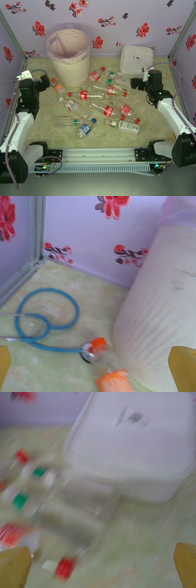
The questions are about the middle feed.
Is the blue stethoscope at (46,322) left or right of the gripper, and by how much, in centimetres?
Looks like 9.5 centimetres left.

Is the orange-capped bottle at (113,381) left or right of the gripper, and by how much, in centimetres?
Looks like 4.1 centimetres right.

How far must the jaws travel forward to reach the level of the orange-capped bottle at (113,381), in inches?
Looks like 3.5 inches.

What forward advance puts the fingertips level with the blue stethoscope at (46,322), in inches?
Still 8.2 inches.

